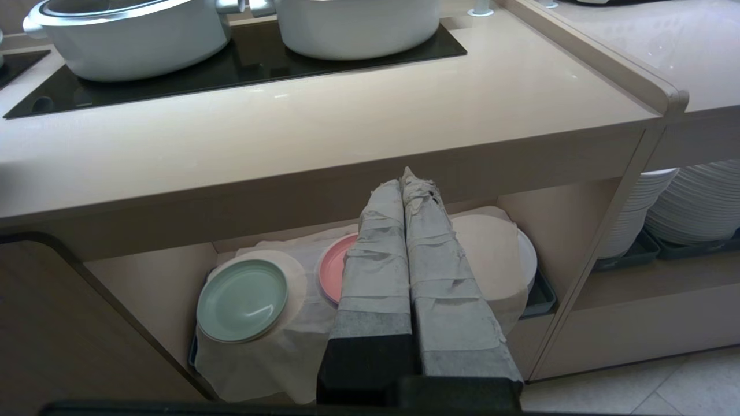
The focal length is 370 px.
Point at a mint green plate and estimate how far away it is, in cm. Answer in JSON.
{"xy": [243, 299], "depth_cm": 78.6}
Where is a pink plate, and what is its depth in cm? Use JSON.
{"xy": [332, 257], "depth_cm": 84.1}
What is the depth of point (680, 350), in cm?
103.9
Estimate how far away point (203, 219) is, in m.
0.459
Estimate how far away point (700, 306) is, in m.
0.870
